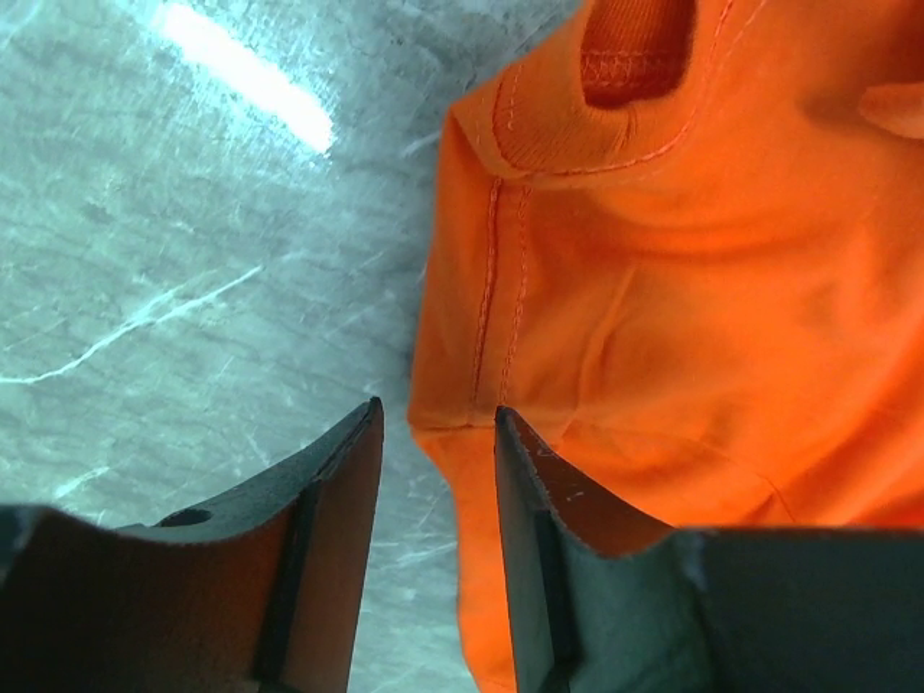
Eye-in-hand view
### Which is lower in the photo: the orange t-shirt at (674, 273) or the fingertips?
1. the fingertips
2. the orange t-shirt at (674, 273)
1. the fingertips

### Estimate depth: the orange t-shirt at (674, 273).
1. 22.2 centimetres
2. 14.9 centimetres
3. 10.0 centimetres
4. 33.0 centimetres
2. 14.9 centimetres

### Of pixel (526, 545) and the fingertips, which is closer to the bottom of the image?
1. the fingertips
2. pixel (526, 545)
2. pixel (526, 545)

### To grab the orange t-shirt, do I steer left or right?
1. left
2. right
2. right

